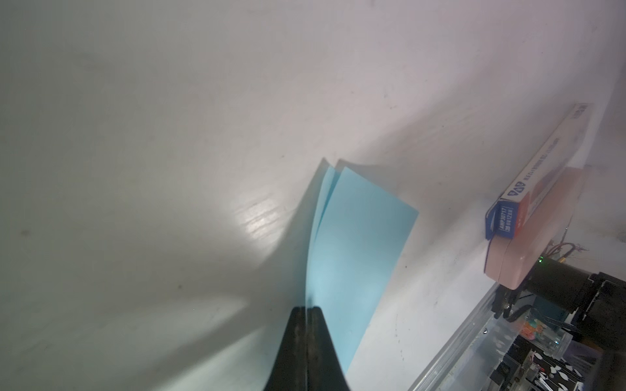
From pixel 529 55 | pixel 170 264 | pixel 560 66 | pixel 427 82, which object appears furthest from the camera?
pixel 560 66

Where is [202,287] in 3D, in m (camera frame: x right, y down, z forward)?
(-0.036, 0.030, 0.075)

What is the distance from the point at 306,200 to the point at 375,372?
0.17 m

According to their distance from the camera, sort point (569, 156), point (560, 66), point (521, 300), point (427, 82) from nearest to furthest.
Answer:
1. point (427, 82)
2. point (560, 66)
3. point (569, 156)
4. point (521, 300)

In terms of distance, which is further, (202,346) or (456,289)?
(456,289)

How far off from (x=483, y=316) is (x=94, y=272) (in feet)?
1.54

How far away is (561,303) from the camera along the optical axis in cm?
33.1

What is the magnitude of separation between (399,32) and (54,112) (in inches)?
4.02

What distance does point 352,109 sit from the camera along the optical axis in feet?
0.27

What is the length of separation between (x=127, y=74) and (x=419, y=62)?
0.10m

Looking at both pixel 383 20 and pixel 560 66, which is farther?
pixel 560 66

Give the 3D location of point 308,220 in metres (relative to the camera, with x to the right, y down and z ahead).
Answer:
(0.000, 0.011, 0.090)

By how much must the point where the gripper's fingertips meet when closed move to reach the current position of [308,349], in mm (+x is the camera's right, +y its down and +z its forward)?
(0, -2, -23)

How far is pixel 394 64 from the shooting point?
0.09m

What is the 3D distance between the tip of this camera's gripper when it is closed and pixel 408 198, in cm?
7.7

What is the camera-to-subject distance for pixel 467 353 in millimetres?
360

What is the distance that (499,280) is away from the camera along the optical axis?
25.4 cm

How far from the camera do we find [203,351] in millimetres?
84

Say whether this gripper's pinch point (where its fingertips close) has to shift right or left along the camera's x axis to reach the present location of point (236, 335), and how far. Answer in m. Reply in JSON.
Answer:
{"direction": "left", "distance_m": 0.030}

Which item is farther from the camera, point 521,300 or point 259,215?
point 521,300

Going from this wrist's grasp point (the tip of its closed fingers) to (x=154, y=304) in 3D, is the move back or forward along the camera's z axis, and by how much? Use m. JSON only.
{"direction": "back", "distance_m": 0.027}

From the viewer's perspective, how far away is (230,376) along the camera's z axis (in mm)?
95

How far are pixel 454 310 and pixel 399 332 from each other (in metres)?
0.12

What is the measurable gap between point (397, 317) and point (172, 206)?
0.17 m

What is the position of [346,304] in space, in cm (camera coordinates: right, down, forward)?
(2.0, 5.7, 11.9)

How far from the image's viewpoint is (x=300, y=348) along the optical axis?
0.237 feet

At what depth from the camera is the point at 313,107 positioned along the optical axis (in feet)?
0.24
